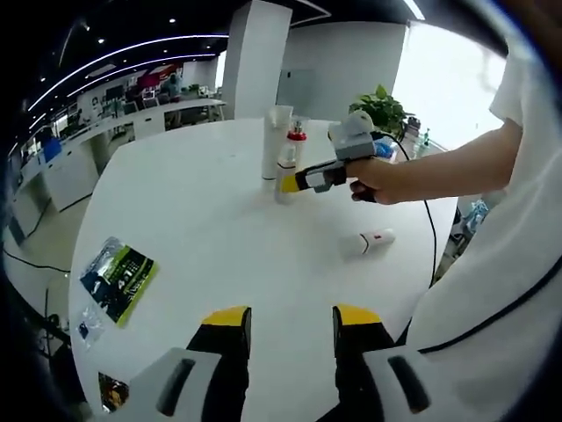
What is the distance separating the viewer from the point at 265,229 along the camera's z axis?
31.3 cm

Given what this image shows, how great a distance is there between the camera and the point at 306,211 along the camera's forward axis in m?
0.367

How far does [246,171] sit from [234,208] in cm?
15.6

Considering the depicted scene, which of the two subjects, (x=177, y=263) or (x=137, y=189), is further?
(x=137, y=189)

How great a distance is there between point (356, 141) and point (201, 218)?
290 mm

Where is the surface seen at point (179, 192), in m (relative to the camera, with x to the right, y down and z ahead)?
(-0.245, -0.068, 0.358)

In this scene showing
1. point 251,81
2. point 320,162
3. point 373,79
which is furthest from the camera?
point 251,81

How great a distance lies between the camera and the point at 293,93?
283.8cm

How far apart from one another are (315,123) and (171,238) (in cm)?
120.0

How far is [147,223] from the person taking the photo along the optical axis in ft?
0.903

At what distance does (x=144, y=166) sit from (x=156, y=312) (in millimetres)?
492

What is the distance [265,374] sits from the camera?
147mm

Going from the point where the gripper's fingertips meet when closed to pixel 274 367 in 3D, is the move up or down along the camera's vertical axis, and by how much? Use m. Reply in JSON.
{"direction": "down", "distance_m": 0.105}

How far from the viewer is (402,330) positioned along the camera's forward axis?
0.196 metres

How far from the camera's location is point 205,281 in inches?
8.73

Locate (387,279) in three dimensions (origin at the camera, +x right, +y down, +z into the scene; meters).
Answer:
(0.162, 0.093, 0.266)

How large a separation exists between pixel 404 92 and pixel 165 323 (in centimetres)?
280.8

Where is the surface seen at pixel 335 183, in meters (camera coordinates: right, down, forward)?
(0.074, -0.064, 0.290)

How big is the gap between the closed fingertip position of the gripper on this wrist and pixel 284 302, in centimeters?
10.8

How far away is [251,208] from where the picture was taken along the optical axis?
348 mm

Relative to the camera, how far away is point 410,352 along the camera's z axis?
1.84 inches

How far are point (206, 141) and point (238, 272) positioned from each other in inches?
23.01

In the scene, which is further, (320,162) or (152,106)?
(152,106)

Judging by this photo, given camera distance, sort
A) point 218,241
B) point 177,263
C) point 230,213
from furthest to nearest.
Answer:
point 230,213, point 218,241, point 177,263

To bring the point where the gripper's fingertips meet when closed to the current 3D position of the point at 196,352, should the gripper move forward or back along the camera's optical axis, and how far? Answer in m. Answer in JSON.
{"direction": "back", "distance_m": 0.068}

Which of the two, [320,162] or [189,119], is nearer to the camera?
[320,162]

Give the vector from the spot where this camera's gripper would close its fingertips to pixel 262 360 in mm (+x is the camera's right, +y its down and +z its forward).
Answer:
(-27, 98, 36)
